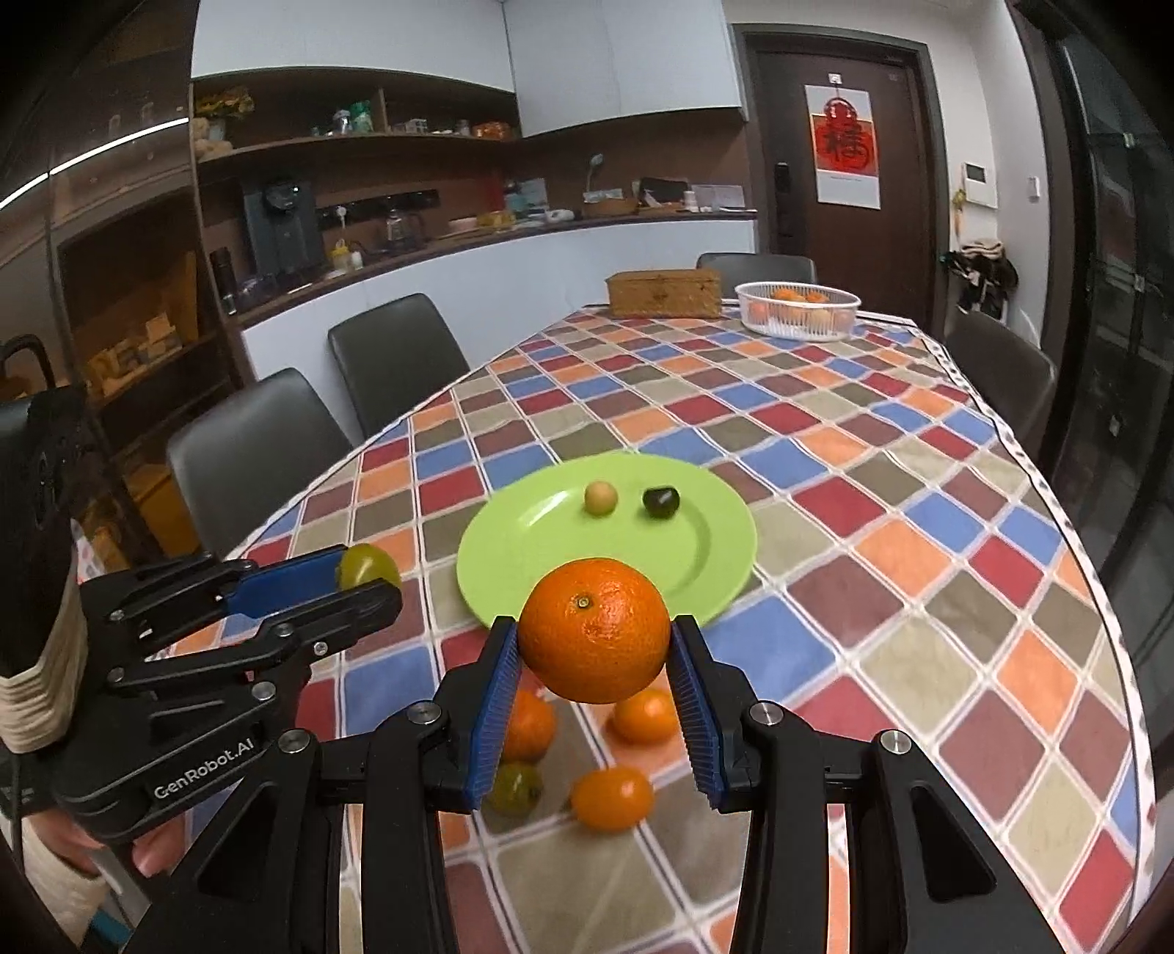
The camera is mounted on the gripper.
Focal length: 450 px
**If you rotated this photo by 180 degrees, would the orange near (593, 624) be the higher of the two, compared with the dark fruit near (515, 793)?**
no

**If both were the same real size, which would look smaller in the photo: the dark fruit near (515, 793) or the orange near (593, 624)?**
the dark fruit

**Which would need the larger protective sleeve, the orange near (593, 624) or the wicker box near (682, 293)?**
the wicker box

